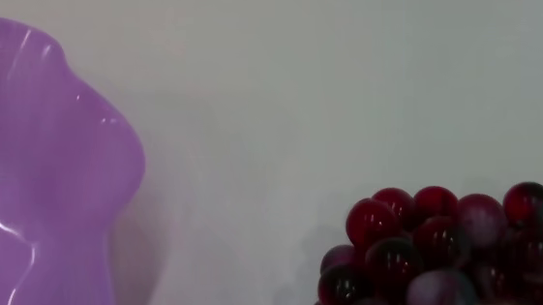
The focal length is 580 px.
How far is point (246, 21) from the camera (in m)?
0.329
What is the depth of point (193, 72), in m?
0.301
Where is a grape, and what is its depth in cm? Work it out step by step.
Location: (528, 200)
Endpoints: (529, 182), (529, 226)
Span in the image = 226 - 182 = 44 px
Actual span ≈ 1.6 cm
Depth = focal length · actual span / span in the image = 580 · 1.6 / 44 = 21.1 cm
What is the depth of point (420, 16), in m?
0.333
